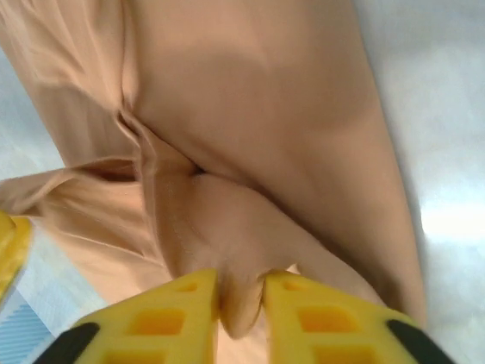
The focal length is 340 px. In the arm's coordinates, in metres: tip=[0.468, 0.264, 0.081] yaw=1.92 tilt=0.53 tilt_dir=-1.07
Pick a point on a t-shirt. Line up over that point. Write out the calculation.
T-shirt: pixel (247, 80)
Spot straight below the gripper: (273, 237)
Offset right in the image ≈ -0.027 m
Offset up in the image ≈ 0.039 m
Image right, in the arm's axes = (cos(yaw), sin(yaw)) = (cos(1.92), sin(1.92)) = (-0.342, 0.940)
Image up, in the arm's axes = (-sin(yaw), cos(yaw)) = (-0.940, -0.342)
Move = offset right × image right + offset up × image up = -0.027 × (-0.342, 0.940) + 0.039 × (-0.940, -0.342) = (-0.027, -0.039) m
New position = tip + move = (0.468, 0.264) + (-0.027, -0.039) = (0.441, 0.225) m
Length of the move = √((-0.027)² + (-0.039)²) = 0.047 m
Lined up before moving (within 0.02 m)? 0.047 ≥ 0.02, so no
